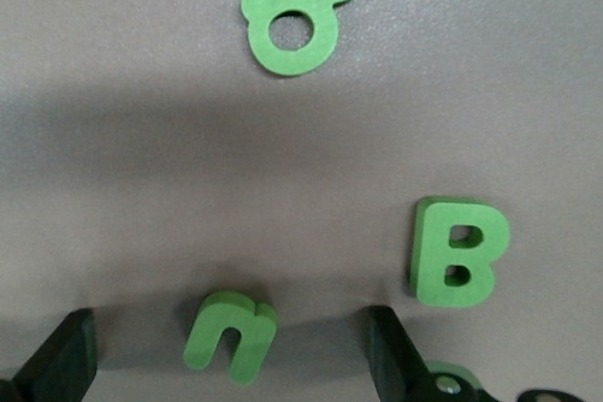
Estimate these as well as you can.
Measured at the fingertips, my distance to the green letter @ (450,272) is 0.075 m.
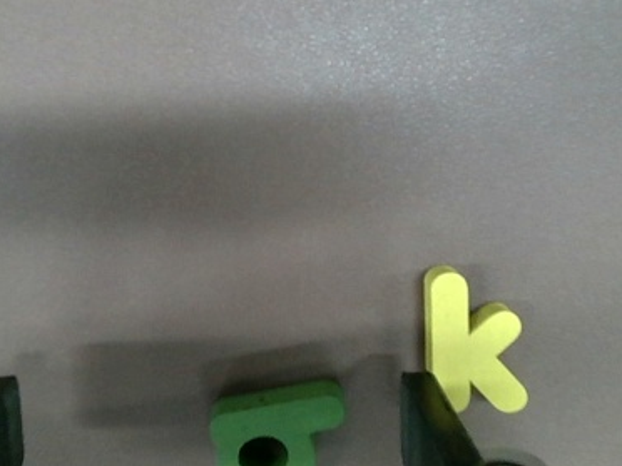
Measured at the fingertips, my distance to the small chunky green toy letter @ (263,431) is 0.019 m.
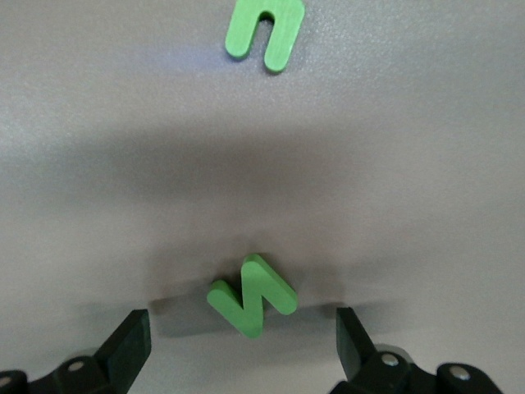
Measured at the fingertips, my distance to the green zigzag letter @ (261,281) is 0.038 m.
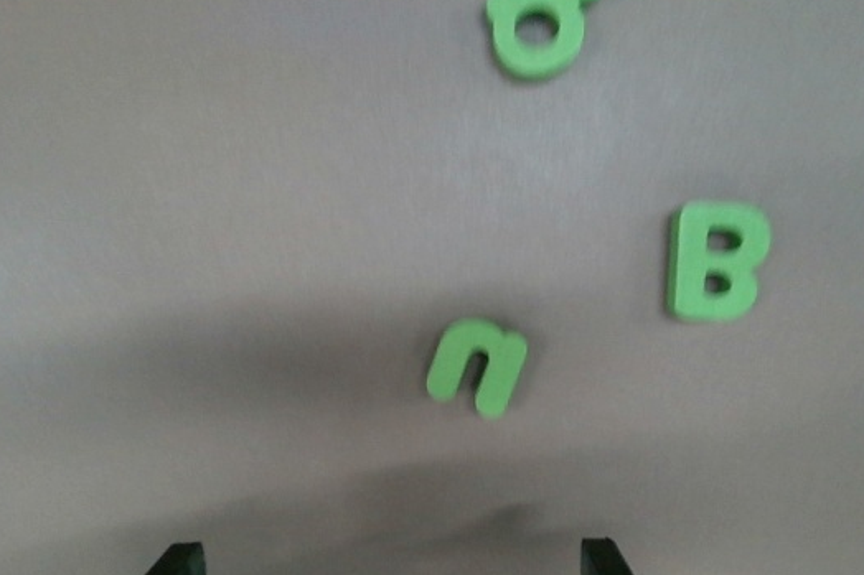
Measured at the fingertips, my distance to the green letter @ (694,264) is 0.110 m.
